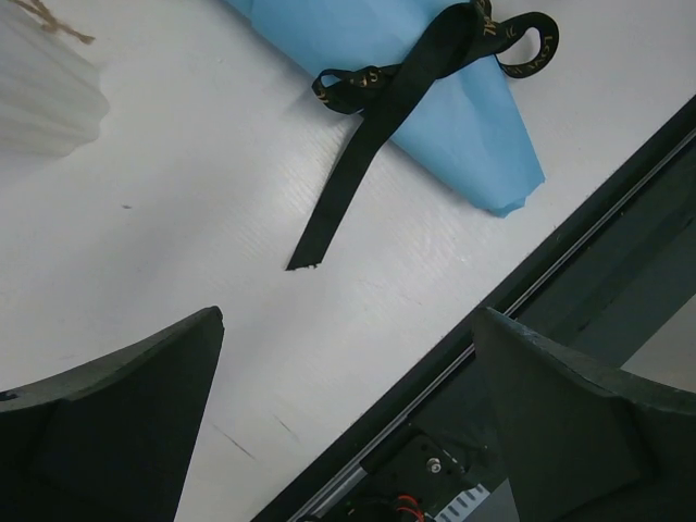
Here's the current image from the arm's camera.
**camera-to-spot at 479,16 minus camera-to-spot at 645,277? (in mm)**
Roughly -145 millimeters

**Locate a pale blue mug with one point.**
No pale blue mug in view

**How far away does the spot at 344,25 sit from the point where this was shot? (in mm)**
Roughly 283 millimeters

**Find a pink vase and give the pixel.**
Can't see any pink vase

